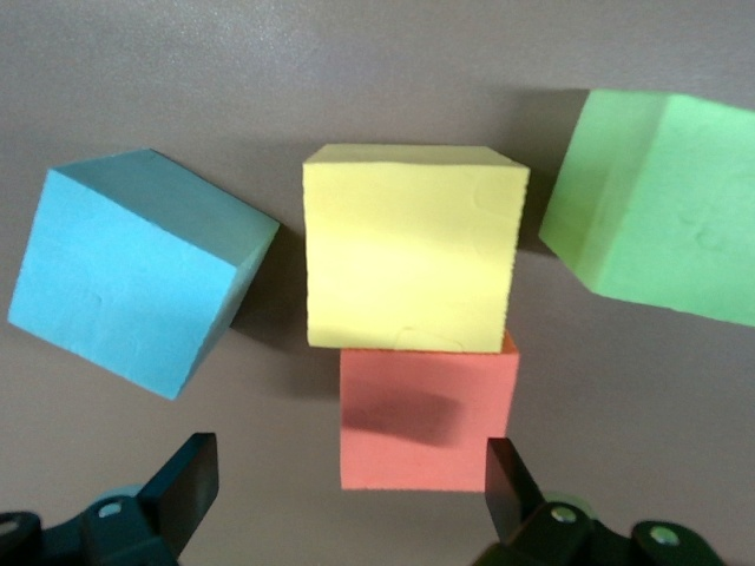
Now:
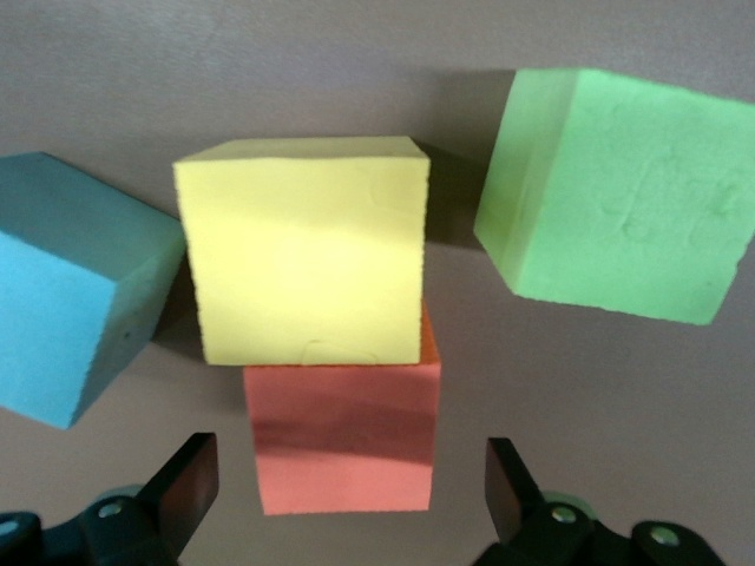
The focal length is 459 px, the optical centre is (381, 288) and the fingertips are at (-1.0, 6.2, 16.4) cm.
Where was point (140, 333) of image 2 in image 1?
[228, 318]
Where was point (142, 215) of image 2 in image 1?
[240, 210]
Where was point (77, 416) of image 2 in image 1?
[181, 389]
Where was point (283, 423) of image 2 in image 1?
[370, 403]
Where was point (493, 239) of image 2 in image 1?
[564, 243]
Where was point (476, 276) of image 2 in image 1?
[537, 278]
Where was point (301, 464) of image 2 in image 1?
[381, 442]
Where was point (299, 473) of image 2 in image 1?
[378, 450]
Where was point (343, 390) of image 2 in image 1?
[429, 374]
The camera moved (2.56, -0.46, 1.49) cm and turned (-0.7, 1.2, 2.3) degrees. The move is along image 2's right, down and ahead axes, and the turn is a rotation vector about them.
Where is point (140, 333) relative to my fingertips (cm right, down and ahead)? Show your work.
Same point in image 1: (228, 318)
Lens distortion: small
Without the rotation = (228, 318) rotated by (0.7, -1.2, -2.3) degrees = (219, 319)
Disparity in x = 219 − 140 = 79 px
Pixels from centre = 219 − 381 = -162 px
Depth = (focal length × move right − pixels from centre × move ahead) ÷ disparity = (459 × 2.56 − (-162) × 1.49) ÷ 79 = (1175.04 − (-241.38)) ÷ 79 = 1416.42 ÷ 79 = 17.9 cm
Right of the camera = (x − centre x) × depth ÷ focal length = (140 − 381) × 17.9 ÷ 459 = -9.4 cm
Down from the camera = (y − centre y) × depth ÷ focal length = (333 − 288) × 17.9 ÷ 459 = 1.8 cm
Offset = (right, down, depth) − fingertips = (-9.4, 1.8, 17.9) − (-1.0, 6.2, 16.4) = (-8.4, -4.4, 1.5) cm
Would the fingertips close on that exact spot? no
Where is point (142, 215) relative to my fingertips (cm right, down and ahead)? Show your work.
Same point in image 1: (240, 210)
Lens distortion: small
Without the rotation = (240, 210) rotated by (0.7, -1.2, -2.3) degrees = (226, 210)
Disparity in x = 226 − 142 = 84 px
Pixels from centre = 226 − 381 = -155 px
Depth = (focal length × move right − pixels from centre × move ahead) ÷ disparity = (459 × 2.56 − (-155) × 1.49) ÷ 84 = (1175.04 − (-230.95)) ÷ 84 = 1405.99 ÷ 84 = 16.7 cm
Right of the camera = (x − centre x) × depth ÷ focal length = (142 − 381) × 16.7 ÷ 459 = -8.7 cm
Down from the camera = (y − centre y) × depth ÷ focal length = (215 − 288) × 16.7 ÷ 459 = -2.7 cm
Offset = (right, down, depth) − fingertips = (-8.7, -2.7, 16.7) − (-1.0, 6.2, 16.4) = (-7.7, -8.9, 0.3) cm
Would the fingertips close on that exact spot? no
